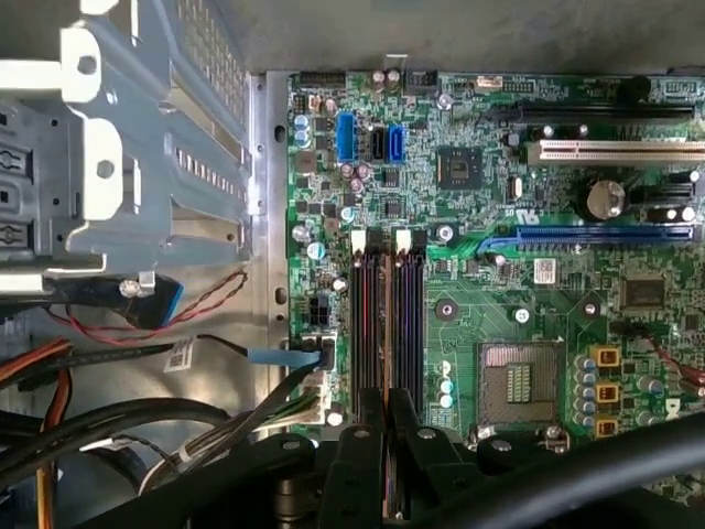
How far is point (474, 93) from where the picture was taken? Answer in a sentence. From the viewpoint of this photo, point (474, 93) is 22.0 centimeters away.
How far is point (360, 259) from where the picture was taken? Answer in a sentence. From the viewpoint of this photo, point (360, 259) is 20.9 centimeters away.
How far is point (520, 386) from where the picture was taken? Answer in a sentence. From the viewpoint of this photo, point (520, 386) is 22.6 centimeters away.
How far is point (525, 378) from where the picture was taken? Answer in a sentence. From the viewpoint of this photo, point (525, 378) is 22.6 centimeters away.
How far is point (444, 397) from where the picture was taken? Answer in a sentence. From the viewpoint of this photo, point (444, 397) is 22.2 centimeters away.
How far is point (585, 31) from where the picture was taken? Answer in a sentence. From the viewpoint of this photo, point (585, 31) is 18.4 centimeters away.
